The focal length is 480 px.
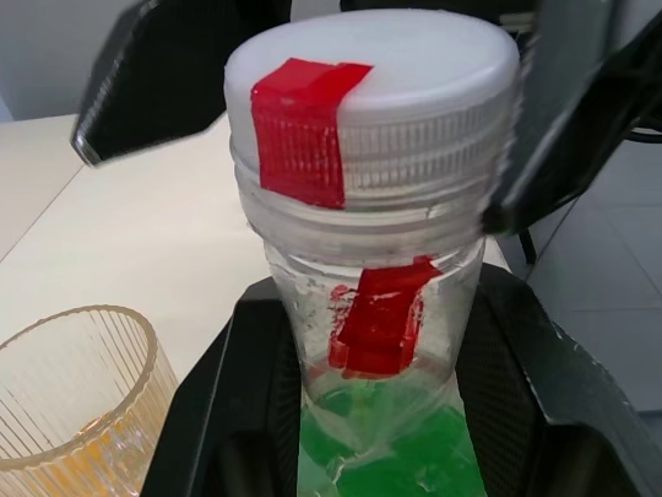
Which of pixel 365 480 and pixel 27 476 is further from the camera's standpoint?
pixel 27 476

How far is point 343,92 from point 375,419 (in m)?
0.06

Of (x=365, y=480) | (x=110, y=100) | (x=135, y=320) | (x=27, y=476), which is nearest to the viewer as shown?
(x=110, y=100)

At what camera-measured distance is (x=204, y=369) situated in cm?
6.7

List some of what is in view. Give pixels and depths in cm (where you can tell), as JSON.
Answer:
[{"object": "glass", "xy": [61, 419]}, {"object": "juice bottle", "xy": [381, 431], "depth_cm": 8.6}]

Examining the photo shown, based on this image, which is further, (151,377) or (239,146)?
(151,377)

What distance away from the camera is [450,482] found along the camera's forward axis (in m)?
0.09

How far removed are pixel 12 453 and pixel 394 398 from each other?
0.558 ft

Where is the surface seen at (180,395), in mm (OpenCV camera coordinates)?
(-20, 19, 64)

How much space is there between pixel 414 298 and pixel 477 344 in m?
0.02

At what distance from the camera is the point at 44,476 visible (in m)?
0.15

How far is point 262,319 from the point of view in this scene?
0.07m

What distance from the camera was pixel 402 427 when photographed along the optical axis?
86mm

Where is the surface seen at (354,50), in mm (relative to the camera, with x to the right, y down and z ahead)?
(3, -25, 60)

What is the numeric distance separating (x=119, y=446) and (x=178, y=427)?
0.12m

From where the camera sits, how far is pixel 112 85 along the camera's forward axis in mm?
73

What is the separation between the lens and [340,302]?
62 mm

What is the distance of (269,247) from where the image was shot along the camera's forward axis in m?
0.06
